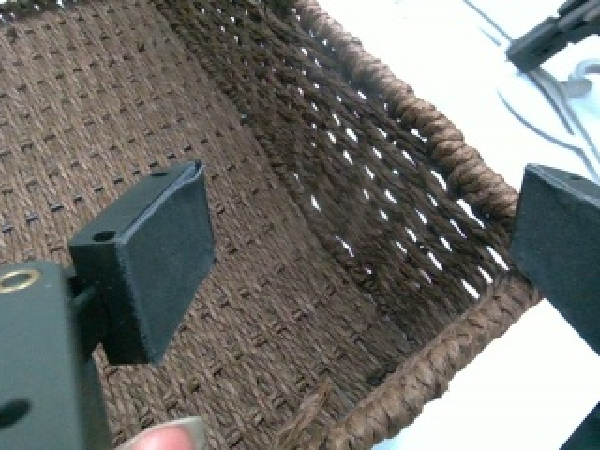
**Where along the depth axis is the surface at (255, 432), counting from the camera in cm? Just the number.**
17.8

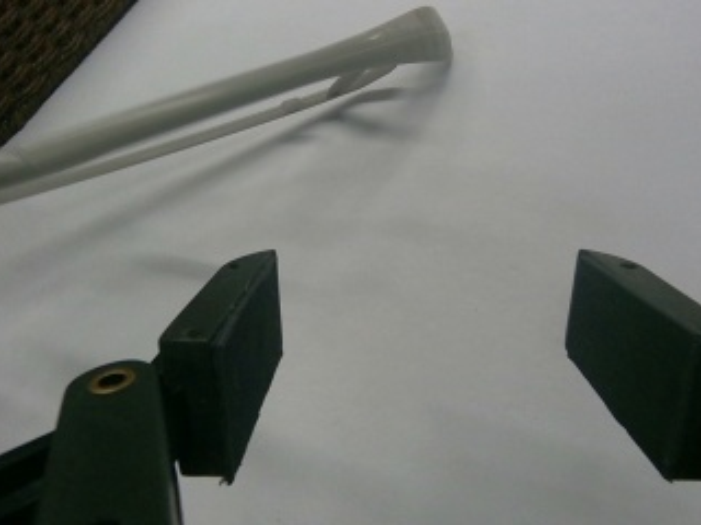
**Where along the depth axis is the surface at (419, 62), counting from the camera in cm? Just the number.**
27.4

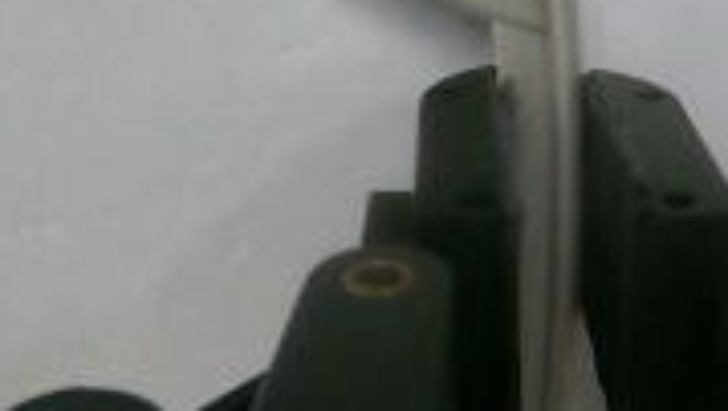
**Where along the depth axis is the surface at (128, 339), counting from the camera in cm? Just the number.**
10.6

